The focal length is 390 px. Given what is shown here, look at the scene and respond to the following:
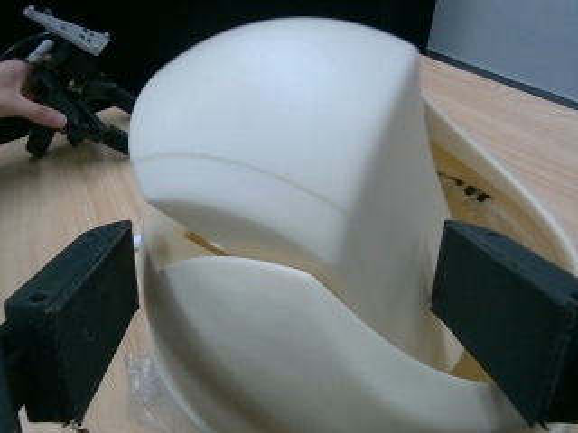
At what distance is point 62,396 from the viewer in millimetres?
61

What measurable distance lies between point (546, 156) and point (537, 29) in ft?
4.364

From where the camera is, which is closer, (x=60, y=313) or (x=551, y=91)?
(x=60, y=313)

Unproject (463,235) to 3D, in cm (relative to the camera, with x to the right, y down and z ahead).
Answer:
(3.7, 0.4, 8.8)

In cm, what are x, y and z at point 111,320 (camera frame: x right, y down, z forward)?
(-3.7, 2.2, 7.9)

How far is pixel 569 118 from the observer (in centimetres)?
41.7

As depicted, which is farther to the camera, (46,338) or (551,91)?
(551,91)

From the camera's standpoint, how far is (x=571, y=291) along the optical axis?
2.67 inches

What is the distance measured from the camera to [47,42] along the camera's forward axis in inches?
15.05

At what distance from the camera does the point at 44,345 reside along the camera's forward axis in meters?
0.058

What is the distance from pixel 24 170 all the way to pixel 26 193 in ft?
0.179

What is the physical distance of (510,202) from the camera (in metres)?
0.144

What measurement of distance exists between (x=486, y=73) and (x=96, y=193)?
1653mm

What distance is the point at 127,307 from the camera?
0.088 m

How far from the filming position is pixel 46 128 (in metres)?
0.436

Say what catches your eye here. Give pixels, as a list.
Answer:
- cream lid [286,154]

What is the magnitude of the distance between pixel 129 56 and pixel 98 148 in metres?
0.906

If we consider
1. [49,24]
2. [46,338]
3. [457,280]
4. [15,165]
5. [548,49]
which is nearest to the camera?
[46,338]
